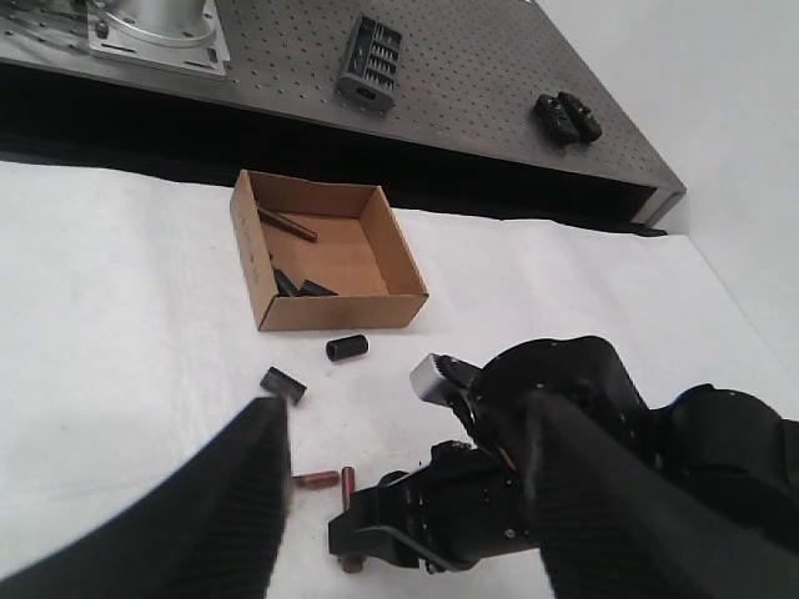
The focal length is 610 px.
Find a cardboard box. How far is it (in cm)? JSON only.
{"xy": [358, 256], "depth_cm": 63.0}
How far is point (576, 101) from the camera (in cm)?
93.8
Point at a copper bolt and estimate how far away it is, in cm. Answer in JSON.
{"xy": [326, 479], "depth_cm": 45.0}
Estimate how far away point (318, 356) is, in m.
0.53
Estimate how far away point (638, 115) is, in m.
1.07
